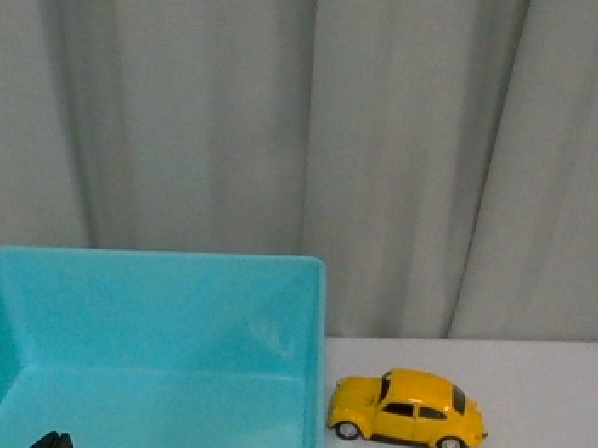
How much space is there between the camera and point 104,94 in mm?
475

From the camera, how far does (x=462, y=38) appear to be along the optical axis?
0.451 metres

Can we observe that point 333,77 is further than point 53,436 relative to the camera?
Yes

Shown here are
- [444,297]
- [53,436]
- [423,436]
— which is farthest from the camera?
[444,297]

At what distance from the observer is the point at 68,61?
1.519ft

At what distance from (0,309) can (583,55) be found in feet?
1.400

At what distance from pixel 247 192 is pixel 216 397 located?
15.3 centimetres

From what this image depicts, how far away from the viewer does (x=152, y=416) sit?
46.4 centimetres

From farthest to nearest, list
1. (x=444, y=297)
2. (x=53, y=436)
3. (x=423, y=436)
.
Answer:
(x=444, y=297) → (x=423, y=436) → (x=53, y=436)

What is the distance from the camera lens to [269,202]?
1.680ft

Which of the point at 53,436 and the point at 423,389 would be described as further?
the point at 423,389

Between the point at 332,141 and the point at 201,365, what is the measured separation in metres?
0.193

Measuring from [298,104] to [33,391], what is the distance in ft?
0.927

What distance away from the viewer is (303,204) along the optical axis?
0.514 metres

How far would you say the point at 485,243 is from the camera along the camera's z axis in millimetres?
519

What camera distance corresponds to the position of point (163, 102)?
1.531ft

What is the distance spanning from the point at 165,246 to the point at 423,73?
0.744ft

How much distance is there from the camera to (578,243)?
515 mm

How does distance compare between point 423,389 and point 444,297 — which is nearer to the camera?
point 423,389

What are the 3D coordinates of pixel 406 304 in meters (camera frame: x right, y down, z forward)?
(0.088, 0.067, 0.556)

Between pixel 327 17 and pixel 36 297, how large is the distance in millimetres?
281

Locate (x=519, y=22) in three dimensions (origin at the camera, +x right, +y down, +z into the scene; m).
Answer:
(0.140, -0.128, 0.453)

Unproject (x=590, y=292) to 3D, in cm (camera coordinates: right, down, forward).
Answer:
(23.2, 5.5, 54.3)
